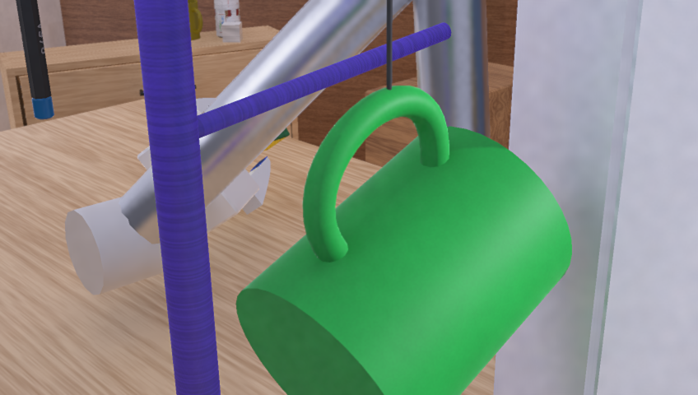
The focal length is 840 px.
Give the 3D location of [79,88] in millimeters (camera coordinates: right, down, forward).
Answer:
(-659, -266, 2051)

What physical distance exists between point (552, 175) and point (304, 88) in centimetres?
12.2

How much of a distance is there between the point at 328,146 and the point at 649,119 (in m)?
0.110

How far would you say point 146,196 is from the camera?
716 millimetres

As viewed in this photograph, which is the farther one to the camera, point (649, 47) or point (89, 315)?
point (89, 315)

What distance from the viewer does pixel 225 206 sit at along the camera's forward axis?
856 mm

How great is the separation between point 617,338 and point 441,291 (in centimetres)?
9.2

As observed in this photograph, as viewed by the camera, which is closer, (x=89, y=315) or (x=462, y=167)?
(x=462, y=167)

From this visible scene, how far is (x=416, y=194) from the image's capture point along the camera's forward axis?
0.270 metres

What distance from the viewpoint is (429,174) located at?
10.88 inches

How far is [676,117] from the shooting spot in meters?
0.276

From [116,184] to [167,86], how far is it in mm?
805

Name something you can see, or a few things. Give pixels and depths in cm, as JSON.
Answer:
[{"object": "mug", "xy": [406, 261], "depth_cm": 25.4}]

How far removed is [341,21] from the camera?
0.661 meters

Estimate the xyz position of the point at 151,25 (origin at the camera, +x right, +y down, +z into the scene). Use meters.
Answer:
(-0.078, -0.068, 0.332)

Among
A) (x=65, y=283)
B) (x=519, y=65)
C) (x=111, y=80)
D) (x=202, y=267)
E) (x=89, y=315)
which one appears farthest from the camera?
(x=111, y=80)

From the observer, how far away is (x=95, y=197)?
1.071 m

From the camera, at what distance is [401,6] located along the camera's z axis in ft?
2.203
